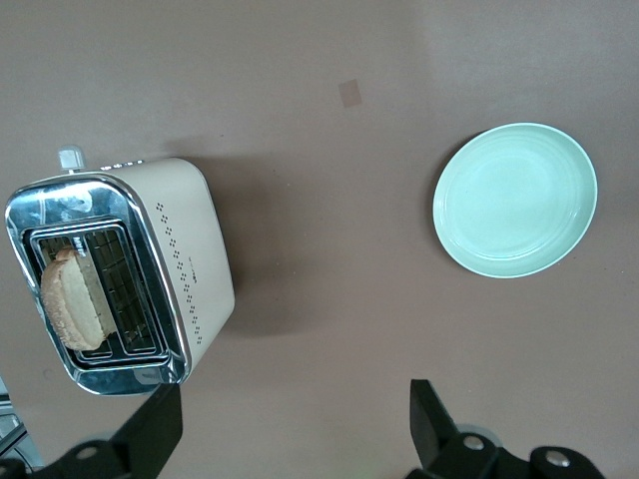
Query: With x increasing rightward, is the step dx from the cream toaster @ x=191, y=270 to the image centre positive?
Result: yes
Query: Should someone behind the camera, looking the same way, grab the pale mint-green plate @ x=514, y=200 with their right or left hand if they want to reach across their body?
Result: left
